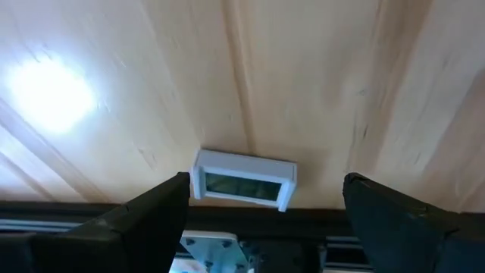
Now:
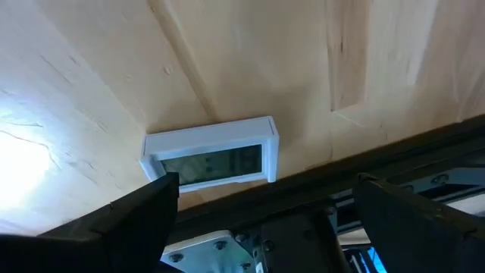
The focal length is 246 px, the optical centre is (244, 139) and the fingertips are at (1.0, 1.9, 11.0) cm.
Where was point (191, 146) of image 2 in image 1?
[231, 169]
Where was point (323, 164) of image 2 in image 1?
[328, 208]
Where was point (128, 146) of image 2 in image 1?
[183, 153]
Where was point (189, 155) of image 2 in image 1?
[227, 175]
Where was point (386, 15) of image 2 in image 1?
[406, 121]
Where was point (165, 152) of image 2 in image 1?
[211, 168]
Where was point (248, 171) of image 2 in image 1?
[266, 197]
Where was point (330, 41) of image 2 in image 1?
[357, 123]
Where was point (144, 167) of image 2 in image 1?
[193, 173]
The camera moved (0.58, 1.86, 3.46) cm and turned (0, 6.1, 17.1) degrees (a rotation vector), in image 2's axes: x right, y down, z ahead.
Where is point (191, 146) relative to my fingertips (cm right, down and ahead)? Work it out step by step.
In image 1: (231, 169)
Lens distortion: small
Without the rotation = (231, 169) rotated by (0, -6.1, -17.1) degrees = (214, 176)
Parallax in y = 176 - 146 = 30 px
Pixels from centre = 176 - 139 = 37 px
Depth = (focal length * move down - pixels from centre * move ahead) / parallax = (246 * 1.86 - 37 * 3.46) / 30 = (457.56 - 128.02) / 30 = 329.54 / 30 = 11.0 cm
Right of the camera = (x - centre x) * depth / focal length = (191 - 244) * 11.0 / 246 = -2.4 cm
Down from the camera = (y - centre y) * depth / focal length = (146 - 139) * 11.0 / 246 = 0.3 cm
From the fingertips = (right, down, depth) - fingertips = (-2.4, 0.3, 11.0) - (1.0, 1.9, 11.0) = (-3.4, -1.6, 0.0) cm
Between the fingers? maybe
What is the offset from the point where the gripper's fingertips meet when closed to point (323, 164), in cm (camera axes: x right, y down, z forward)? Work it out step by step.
In image 1: (328, 208)
Lens distortion: small, but the point shifts too little to triangulate reliably
Depth: about 15.9 cm
Right of the camera = (x - centre x) * depth / focal length = (323 - 244) * 15.9 / 246 = 5.1 cm
Down from the camera = (y - centre y) * depth / focal length = (164 - 139) * 15.9 / 246 = 1.6 cm
From the fingertips = (right, down, depth) - fingertips = (5.1, 1.6, 15.9) - (1.0, 1.9, 11.0) = (4.1, -0.3, 4.9) cm
Between the fingers? no
